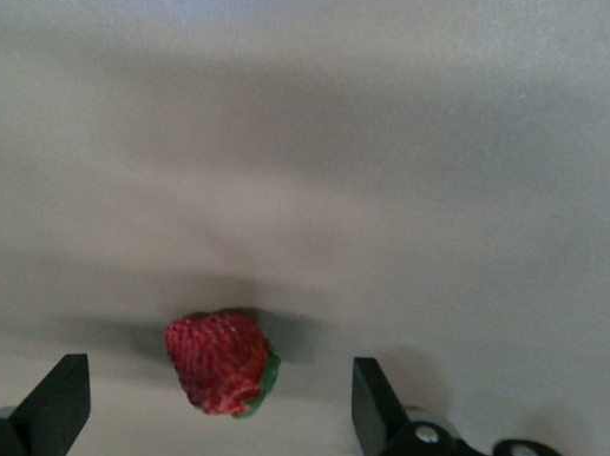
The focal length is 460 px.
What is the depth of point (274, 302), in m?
0.158
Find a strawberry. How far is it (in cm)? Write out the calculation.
Pixel: (221, 362)
Opposite edges: (205, 313), (249, 415)
Size in the image = √((249 − 205)² + (415 − 313)²) = 111 px
Physical size ≈ 3.5 cm
Distance from the camera = focal length × physical size / size in the image = 460 × 3.5 / 111 = 14.5 cm
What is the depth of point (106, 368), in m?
0.167
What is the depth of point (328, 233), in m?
0.148
